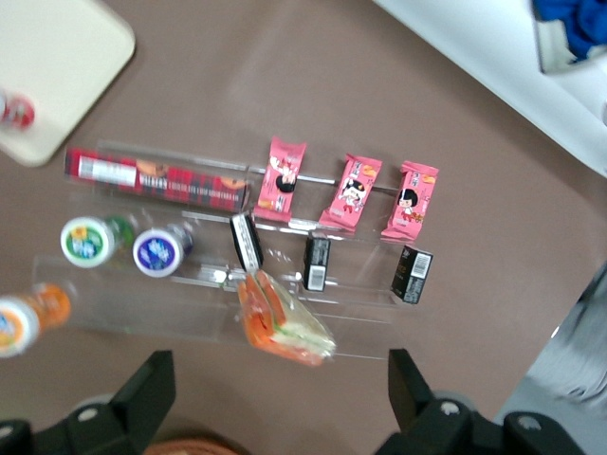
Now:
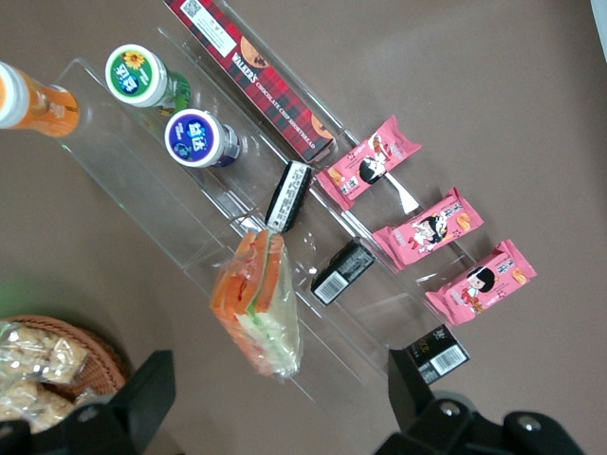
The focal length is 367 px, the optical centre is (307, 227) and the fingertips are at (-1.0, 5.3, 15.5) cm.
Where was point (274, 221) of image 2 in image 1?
[249, 264]
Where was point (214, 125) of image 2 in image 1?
[164, 234]
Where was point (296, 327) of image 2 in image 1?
[314, 319]
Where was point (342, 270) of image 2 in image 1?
[315, 261]
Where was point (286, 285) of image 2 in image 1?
[287, 298]
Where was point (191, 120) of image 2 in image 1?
[147, 242]
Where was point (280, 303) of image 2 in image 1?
[290, 311]
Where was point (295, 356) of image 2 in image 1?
[327, 337]
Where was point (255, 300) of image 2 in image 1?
[275, 320]
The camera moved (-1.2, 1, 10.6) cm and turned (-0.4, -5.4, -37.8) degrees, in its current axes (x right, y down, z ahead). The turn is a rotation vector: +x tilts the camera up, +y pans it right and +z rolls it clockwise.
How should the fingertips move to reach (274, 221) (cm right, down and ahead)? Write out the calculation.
In image 1: (249, 264)
Lens distortion: small
With the camera's turn undone = (249, 264) rotated by (0.4, 5.4, 37.8) degrees = (272, 229)
Shift in y = 229 − 221 = 8 px, too small to triangulate
Estimated depth ≈ 37.9 cm
Right of the camera = (x − centre x) × depth ÷ focal length = (274 − 307) × 37.9 ÷ 367 = -3.4 cm
Down from the camera = (y − centre y) × depth ÷ focal length = (221 − 227) × 37.9 ÷ 367 = -0.6 cm
From the fingertips = (right, down, depth) − fingertips = (-3.4, -0.6, 37.9) − (-1.0, 5.3, 15.5) = (-2.4, -5.9, 22.4) cm
Is that point where the fingertips would close? no
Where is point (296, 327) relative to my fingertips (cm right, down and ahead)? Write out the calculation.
In image 1: (314, 319)
Lens distortion: small
With the camera's turn undone = (314, 319) rotated by (0.4, 5.4, 37.8) degrees = (289, 312)
Shift in y = 312 − 327 = -15 px
Pixels from centre = 312 − 227 = 85 px
Depth = (focal length × move down − pixels from centre × move ahead) ÷ shift = (367 × 1 − 85 × 10.6) ÷ (-15) = (367 − 901) ÷ (-15) = -534 ÷ (-15) = 35.6 cm
Right of the camera = (x − centre x) × depth ÷ focal length = (296 − 307) × 35.6 ÷ 367 = -1.1 cm
Down from the camera = (y − centre y) × depth ÷ focal length = (327 − 227) × 35.6 ÷ 367 = 9.7 cm
From the fingertips = (right, down, depth) − fingertips = (-1.1, 9.7, 35.6) − (-1.0, 5.3, 15.5) = (-0.1, 4.4, 20.1) cm
Is that point where the fingertips would close? no
